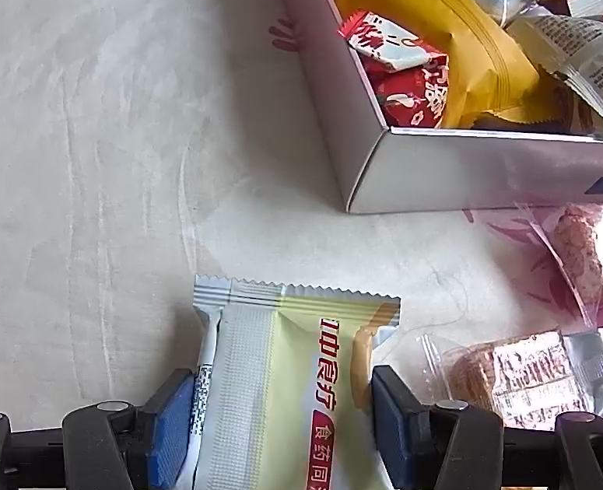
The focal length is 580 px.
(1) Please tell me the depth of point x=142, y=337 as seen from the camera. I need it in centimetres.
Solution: Point x=142, y=337 sits about 18 centimetres away.
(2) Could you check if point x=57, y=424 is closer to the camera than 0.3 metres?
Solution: Yes.
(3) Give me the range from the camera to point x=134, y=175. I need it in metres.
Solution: It's about 0.21 metres away.
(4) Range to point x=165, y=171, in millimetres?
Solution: Close to 210 millimetres.
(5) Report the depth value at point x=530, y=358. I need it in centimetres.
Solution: Close to 18 centimetres.
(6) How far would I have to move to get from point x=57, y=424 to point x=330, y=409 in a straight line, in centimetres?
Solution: My estimate is 8 centimetres.
